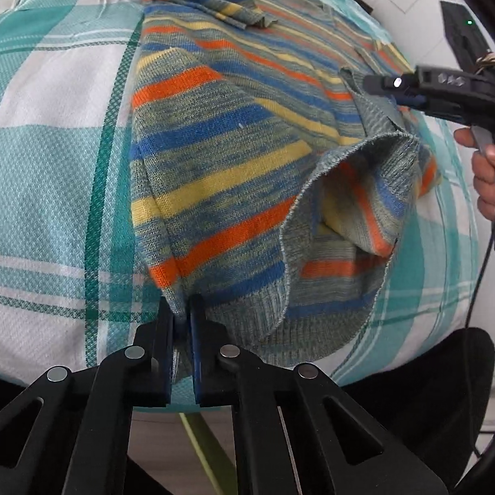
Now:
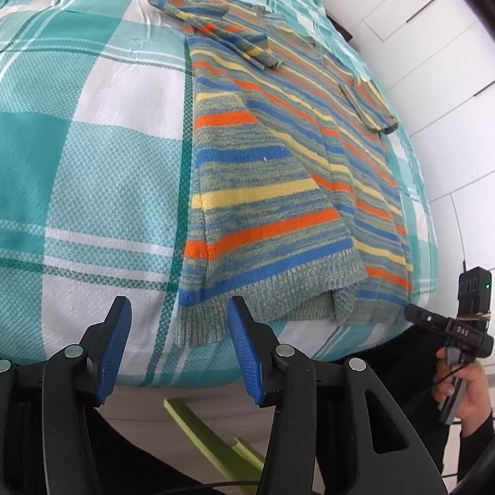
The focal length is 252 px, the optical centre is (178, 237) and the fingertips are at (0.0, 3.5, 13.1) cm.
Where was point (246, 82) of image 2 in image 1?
[214, 41]
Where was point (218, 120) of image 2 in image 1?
[166, 89]
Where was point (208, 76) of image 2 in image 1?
[157, 40]
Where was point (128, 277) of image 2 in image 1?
[38, 301]
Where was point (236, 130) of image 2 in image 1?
[193, 96]
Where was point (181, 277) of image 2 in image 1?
[100, 302]
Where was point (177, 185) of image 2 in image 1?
[89, 187]
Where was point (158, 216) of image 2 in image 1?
[63, 230]
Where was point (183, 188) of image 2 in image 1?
[98, 190]
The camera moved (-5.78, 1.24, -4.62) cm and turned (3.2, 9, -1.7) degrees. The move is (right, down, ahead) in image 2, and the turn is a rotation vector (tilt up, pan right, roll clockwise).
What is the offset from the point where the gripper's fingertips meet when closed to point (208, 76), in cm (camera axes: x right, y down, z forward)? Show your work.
In image 1: (157, 40)
Lens distortion: too large to triangulate
Depth by eye ~ 17.9 cm
Right of the camera ~ 2.5 cm
Down from the camera ~ -13.5 cm
Offset = (right, down, depth) - fingertips = (2.5, -13.5, 17.9) - (0.0, 3.5, 13.1) = (2.5, -17.0, 4.8) cm
Would the fingertips close on that exact spot? no
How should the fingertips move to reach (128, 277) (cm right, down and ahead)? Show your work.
In image 1: (38, 301)
Lens distortion: too large to triangulate
Depth by eye ~ 13.9 cm
Right of the camera ~ -2.9 cm
Down from the camera ~ 2.3 cm
Offset = (right, down, depth) - fingertips = (-2.9, 2.3, 13.9) - (0.0, 3.5, 13.1) = (-2.9, -1.2, 0.8) cm
Would the fingertips close on that exact spot? maybe
